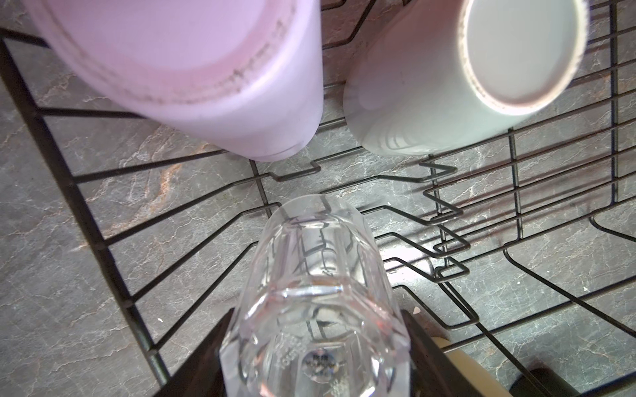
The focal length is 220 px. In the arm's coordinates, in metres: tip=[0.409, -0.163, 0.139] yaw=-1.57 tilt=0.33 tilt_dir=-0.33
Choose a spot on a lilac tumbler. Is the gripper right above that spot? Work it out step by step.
Lilac tumbler: pixel (215, 68)
Where the gripper would land: (301, 231)
Error right in the picture ~ -0.025 m
Error up in the picture ~ 0.082 m
Picture right, in the arm's axes = (cos(yaw), sin(yaw)) = (cos(-1.57), sin(-1.57)) = (0.001, -1.000)
Picture up, in the arm's axes = (-sin(yaw), cos(yaw)) = (1.000, 0.001)
Move = error right * picture right + error up * picture up = -0.025 * (0.001, -1.000) + 0.082 * (1.000, 0.001) = (0.082, 0.025) m
New position = tip + move = (0.409, -0.163) + (0.082, 0.025) = (0.491, -0.138) m
Distance to move = sqrt(0.082**2 + 0.025**2) = 0.086 m
Lined up (within 0.02 m)? 0.086 >= 0.02, so no
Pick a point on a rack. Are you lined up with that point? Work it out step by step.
Rack: pixel (431, 188)
Where the gripper would land: (301, 231)
Error right in the picture ~ 0.131 m
Error up in the picture ~ 0.037 m
Picture right, in the arm's axes = (cos(yaw), sin(yaw)) = (cos(-1.57), sin(-1.57)) = (0.001, -1.000)
Picture up, in the arm's axes = (-sin(yaw), cos(yaw)) = (1.000, 0.001)
Move = error right * picture right + error up * picture up = 0.131 * (0.001, -1.000) + 0.037 * (1.000, 0.001) = (0.037, -0.131) m
New position = tip + move = (0.409, -0.163) + (0.037, -0.131) = (0.446, -0.294) m
Distance to move = sqrt(0.037**2 + (-0.131)**2) = 0.136 m
Lined up (within 0.02 m)? 0.136 >= 0.02, so no
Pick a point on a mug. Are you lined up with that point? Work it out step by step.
Mug: pixel (464, 65)
Where the gripper would land: (301, 231)
Error right in the picture ~ 0.051 m
Error up in the picture ~ 0.094 m
Picture right, in the arm's axes = (cos(yaw), sin(yaw)) = (cos(-1.57), sin(-1.57)) = (0.001, -1.000)
Picture up, in the arm's axes = (-sin(yaw), cos(yaw)) = (1.000, 0.001)
Move = error right * picture right + error up * picture up = 0.051 * (0.001, -1.000) + 0.094 * (1.000, 0.001) = (0.094, -0.051) m
New position = tip + move = (0.409, -0.163) + (0.094, -0.051) = (0.503, -0.214) m
Distance to move = sqrt(0.094**2 + (-0.051)**2) = 0.107 m
Lined up (within 0.02 m)? 0.107 >= 0.02, so no
